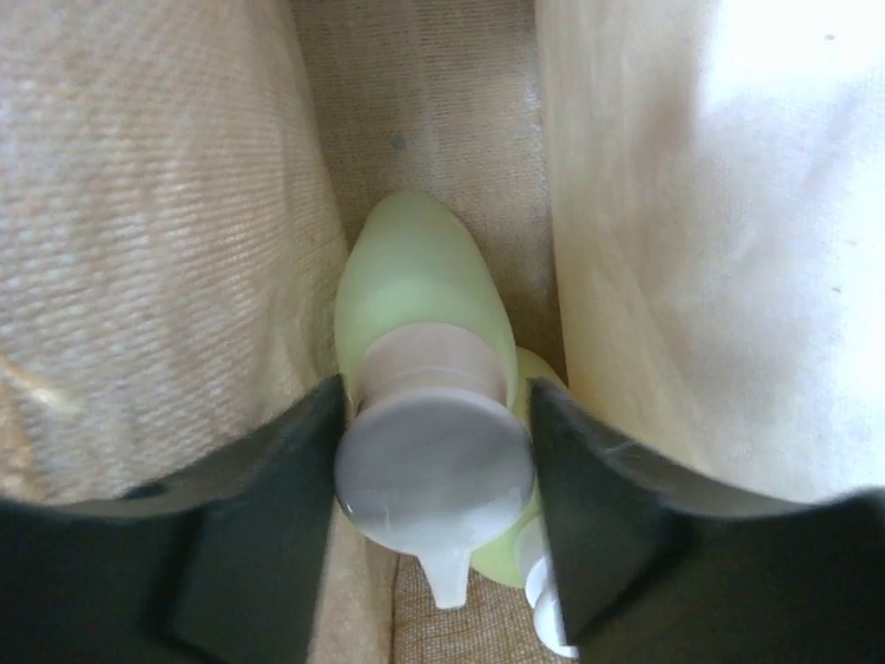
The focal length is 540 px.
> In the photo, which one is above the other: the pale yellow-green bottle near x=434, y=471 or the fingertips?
The fingertips
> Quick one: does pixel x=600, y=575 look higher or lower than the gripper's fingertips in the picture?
Lower
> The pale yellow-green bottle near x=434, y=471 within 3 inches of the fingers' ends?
Yes
